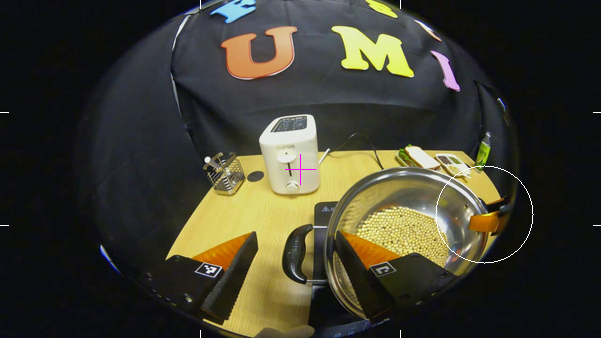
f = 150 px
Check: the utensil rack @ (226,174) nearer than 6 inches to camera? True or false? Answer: false
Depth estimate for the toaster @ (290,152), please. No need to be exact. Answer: 11 inches
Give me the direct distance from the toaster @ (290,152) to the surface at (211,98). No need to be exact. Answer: 19 inches
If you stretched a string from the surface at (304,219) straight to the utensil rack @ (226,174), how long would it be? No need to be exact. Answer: 9 inches
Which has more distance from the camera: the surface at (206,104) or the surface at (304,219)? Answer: the surface at (206,104)
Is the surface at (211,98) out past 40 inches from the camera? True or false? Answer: false
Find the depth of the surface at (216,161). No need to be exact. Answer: 15 inches
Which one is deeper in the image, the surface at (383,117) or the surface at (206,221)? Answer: the surface at (383,117)
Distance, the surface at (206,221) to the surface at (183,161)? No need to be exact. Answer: 15 inches
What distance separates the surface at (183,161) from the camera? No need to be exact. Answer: 20 inches
